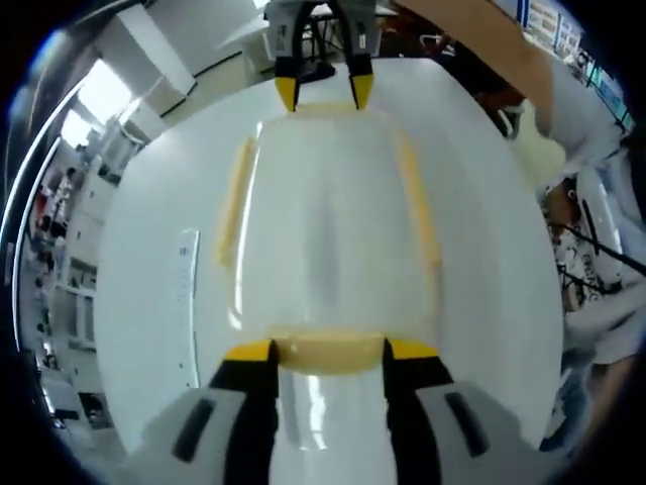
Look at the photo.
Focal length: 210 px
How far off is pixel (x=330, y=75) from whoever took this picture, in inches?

Pixel (x=330, y=75) appears at a camera distance of 15.5 inches.

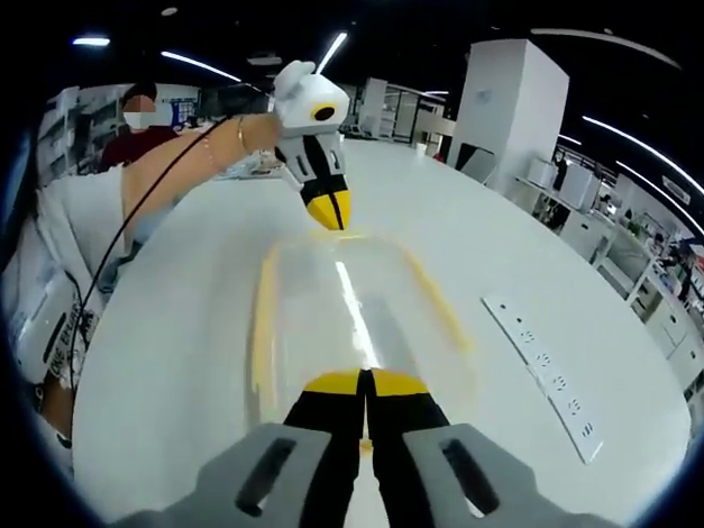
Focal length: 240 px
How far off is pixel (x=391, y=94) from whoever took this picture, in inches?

Pixel (x=391, y=94) appears at a camera distance of 194.1 inches.

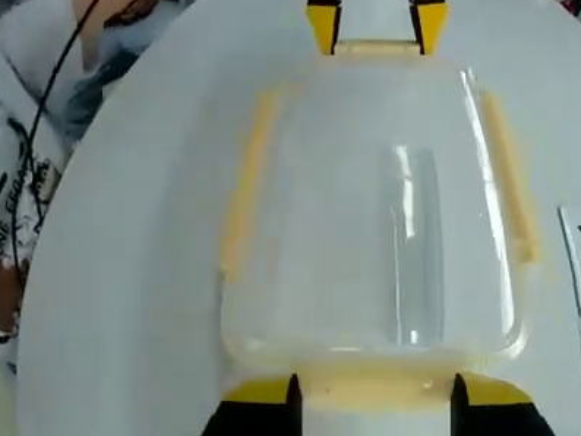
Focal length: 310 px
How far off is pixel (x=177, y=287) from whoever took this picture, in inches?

Pixel (x=177, y=287) appears at a camera distance of 8.8 inches.

